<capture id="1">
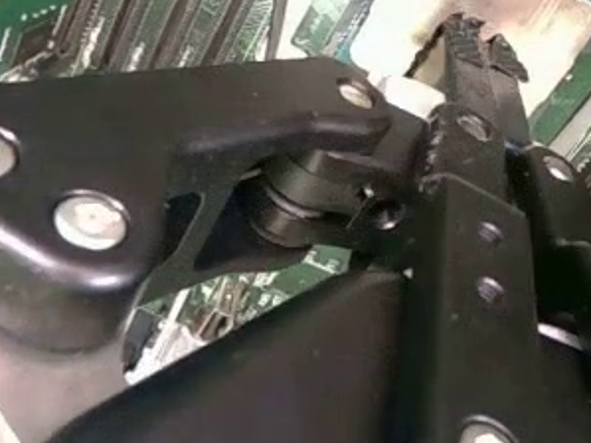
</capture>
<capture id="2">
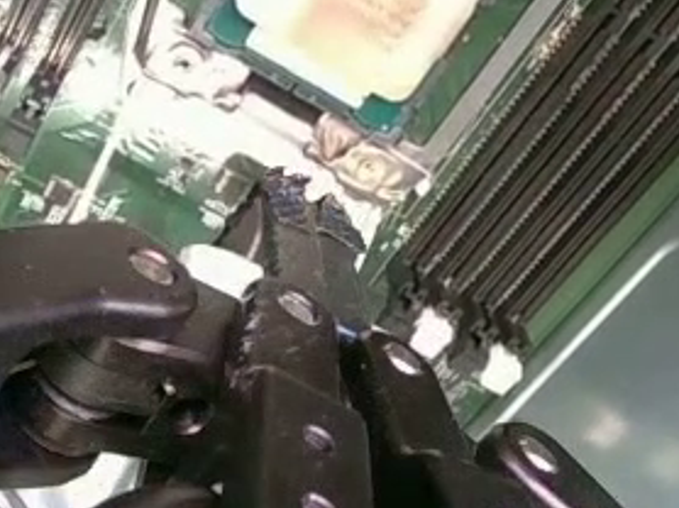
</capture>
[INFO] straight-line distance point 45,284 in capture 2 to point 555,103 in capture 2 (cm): 15
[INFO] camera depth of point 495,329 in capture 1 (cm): 8
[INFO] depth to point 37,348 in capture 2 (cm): 10
